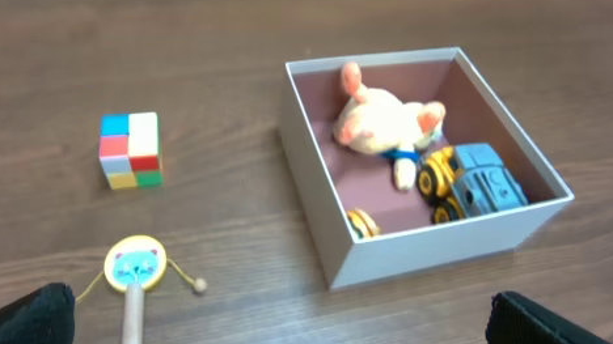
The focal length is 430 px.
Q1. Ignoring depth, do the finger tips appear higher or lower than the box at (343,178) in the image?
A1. lower

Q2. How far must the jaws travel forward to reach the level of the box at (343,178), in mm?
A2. 311 millimetres

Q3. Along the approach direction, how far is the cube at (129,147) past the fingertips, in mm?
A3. 267 millimetres

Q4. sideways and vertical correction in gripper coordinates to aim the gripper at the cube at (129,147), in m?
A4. 0.135 metres to the left / 0.086 metres down

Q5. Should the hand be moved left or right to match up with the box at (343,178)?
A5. right

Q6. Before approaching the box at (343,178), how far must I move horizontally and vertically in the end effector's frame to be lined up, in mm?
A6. 62 millimetres to the right / 142 millimetres down

